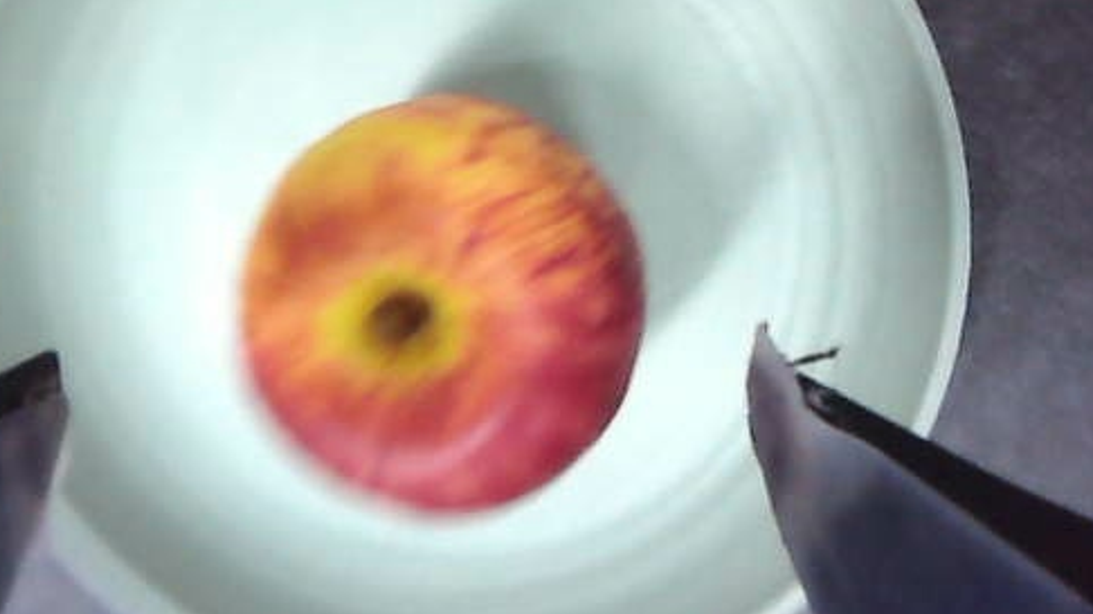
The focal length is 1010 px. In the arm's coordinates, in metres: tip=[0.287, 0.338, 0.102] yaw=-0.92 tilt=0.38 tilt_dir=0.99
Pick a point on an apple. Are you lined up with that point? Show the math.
Apple: pixel (446, 266)
Spot straight below the gripper: (432, 353)
Error right in the image ≈ 0.002 m
Error up in the image ≈ 0.014 m
Image right, in the arm's axes = (cos(yaw), sin(yaw)) = (cos(-0.92), sin(-0.92)) = (0.606, -0.796)
Image up, in the arm's axes = (-sin(yaw), cos(yaw)) = (0.796, 0.606)
Move = error right · image right + error up · image up = 0.002 · (0.606, -0.796) + 0.014 · (0.796, 0.606) = (0.012, 0.007) m
Goal = tip + move = (0.287, 0.338) + (0.012, 0.007) = (0.299, 0.345) m
Distance to move = √(0.012² + 0.007²) = 0.014 m
Lined up (within 0.02 m)? 0.014 < 0.02, so yes
